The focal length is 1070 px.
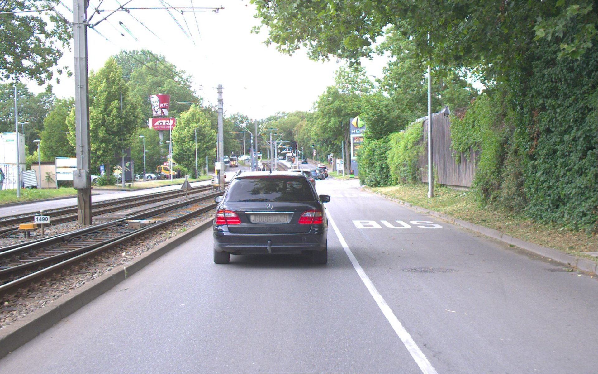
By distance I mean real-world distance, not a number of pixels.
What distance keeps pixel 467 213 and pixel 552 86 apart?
9.68m

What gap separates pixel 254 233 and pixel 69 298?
406 centimetres

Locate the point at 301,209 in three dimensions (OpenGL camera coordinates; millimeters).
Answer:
(72, -382, -15372)

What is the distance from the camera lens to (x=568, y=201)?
71.3 feet

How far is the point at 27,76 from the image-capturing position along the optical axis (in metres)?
52.4

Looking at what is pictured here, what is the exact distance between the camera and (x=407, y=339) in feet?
31.6

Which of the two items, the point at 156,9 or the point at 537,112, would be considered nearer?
the point at 537,112

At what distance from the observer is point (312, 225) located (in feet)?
50.6

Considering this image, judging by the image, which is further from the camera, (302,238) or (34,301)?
(302,238)

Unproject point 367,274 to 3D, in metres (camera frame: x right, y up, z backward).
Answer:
(1.01, -1.31, -15.43)

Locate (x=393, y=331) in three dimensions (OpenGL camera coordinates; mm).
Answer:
(924, -1407, -10223)

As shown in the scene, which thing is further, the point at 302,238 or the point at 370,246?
the point at 370,246

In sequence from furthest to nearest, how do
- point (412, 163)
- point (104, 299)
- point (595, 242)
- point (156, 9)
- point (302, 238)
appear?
point (412, 163) > point (156, 9) > point (595, 242) > point (302, 238) > point (104, 299)

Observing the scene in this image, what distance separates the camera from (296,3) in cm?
2317

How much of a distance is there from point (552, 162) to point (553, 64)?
201cm

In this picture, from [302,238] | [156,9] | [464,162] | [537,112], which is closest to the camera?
[302,238]

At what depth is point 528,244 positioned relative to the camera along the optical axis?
66.5 ft

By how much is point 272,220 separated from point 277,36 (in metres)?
10.6

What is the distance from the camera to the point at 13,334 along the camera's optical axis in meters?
8.95

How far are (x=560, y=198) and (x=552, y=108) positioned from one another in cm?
206

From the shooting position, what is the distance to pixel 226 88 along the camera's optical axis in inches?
2982

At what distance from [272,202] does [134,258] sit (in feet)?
10.6

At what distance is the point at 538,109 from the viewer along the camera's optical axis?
2376cm
